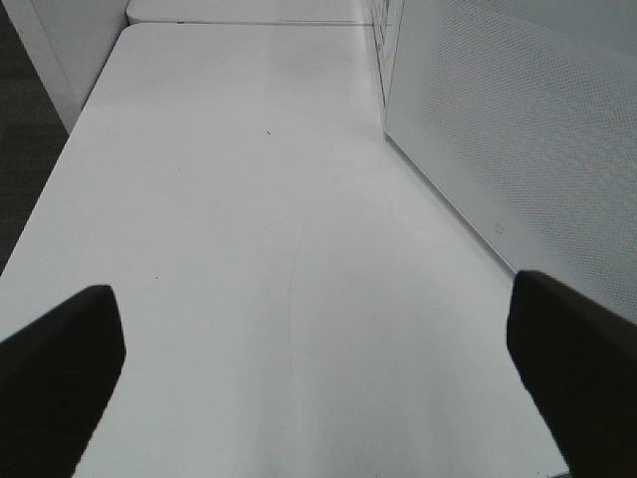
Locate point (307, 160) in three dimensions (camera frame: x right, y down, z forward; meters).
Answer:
(-0.010, -0.059, 0.513)

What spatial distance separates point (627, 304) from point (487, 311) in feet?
0.35

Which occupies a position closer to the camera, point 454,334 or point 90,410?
point 90,410

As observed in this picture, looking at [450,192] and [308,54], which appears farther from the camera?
[308,54]

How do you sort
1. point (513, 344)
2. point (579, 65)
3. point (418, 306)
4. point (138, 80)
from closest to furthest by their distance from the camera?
point (513, 344), point (579, 65), point (418, 306), point (138, 80)

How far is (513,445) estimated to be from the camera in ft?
1.09

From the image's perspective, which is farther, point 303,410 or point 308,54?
point 308,54

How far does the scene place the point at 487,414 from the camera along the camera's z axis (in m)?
0.34

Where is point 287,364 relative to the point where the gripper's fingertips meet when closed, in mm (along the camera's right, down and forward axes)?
(-22, 78, 245)

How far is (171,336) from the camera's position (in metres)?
0.38

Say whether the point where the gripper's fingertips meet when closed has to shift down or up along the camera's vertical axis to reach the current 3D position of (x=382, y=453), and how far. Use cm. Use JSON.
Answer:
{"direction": "down", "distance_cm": 12.4}

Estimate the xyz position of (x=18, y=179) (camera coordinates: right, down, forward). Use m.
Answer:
(-0.895, -0.113, 1.488)

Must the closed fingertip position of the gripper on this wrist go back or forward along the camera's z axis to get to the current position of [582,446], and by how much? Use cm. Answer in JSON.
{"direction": "back", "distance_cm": 2.5}

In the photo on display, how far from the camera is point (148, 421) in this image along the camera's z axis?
13.33 inches

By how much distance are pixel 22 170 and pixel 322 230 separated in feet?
4.60

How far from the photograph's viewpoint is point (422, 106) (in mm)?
450

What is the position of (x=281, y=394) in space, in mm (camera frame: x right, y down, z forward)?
(-25, 126, 352)

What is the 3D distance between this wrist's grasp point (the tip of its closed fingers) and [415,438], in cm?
25.2

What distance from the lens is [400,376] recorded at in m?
0.36

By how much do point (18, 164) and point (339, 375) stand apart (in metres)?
1.52

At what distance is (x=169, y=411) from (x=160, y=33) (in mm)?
520

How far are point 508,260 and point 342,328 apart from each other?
0.15 metres

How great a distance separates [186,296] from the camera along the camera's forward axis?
404 millimetres

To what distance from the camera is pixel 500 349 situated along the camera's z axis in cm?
37.8

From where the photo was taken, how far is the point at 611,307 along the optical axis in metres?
0.33

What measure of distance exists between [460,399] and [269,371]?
13.8 centimetres

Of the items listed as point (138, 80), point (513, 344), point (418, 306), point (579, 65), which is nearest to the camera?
point (513, 344)
